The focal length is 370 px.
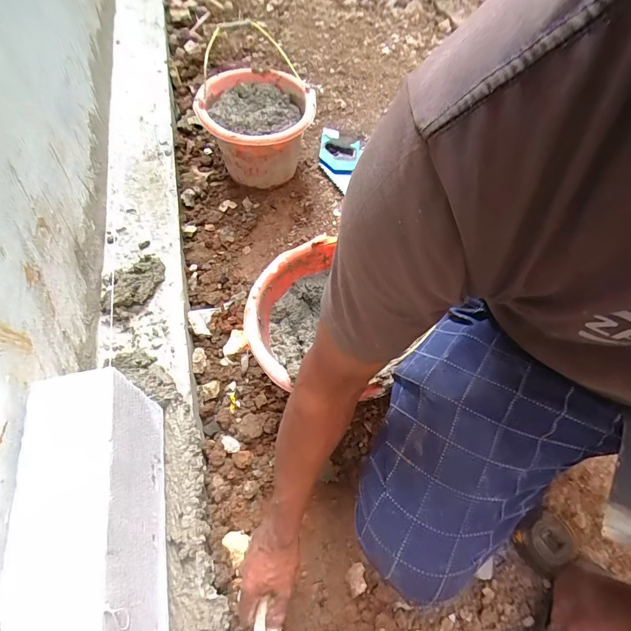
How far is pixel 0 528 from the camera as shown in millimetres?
407

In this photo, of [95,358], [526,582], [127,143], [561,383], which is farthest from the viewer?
[127,143]

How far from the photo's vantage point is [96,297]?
77.7cm

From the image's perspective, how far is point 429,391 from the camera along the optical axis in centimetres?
38.3

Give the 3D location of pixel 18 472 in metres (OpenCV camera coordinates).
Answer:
(-0.338, 0.179, 0.425)

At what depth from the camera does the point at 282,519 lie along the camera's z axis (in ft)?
1.530

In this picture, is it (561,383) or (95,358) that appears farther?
(95,358)

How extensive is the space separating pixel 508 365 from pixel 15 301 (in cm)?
62.3

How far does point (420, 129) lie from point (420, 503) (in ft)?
1.023

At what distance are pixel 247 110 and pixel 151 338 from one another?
0.595 meters

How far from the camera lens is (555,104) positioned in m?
0.153

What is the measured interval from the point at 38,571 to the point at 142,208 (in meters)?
0.811

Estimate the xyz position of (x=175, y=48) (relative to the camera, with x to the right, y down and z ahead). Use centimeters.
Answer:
(-57.2, -109.2, 152.3)

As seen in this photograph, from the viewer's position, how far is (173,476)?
0.594 m

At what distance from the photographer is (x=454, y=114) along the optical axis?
171 mm

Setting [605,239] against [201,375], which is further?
[201,375]

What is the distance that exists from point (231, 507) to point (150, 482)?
0.484 feet

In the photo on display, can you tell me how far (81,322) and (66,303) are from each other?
0.056m

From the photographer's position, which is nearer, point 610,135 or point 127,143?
point 610,135

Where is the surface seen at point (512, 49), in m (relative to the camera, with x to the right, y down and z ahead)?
(0.082, -0.110, 0.155)

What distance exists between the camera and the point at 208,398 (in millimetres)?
721

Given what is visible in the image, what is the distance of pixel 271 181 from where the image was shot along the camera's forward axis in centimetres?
100.0

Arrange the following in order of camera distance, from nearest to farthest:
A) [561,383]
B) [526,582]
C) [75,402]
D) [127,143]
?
[561,383] < [75,402] < [526,582] < [127,143]
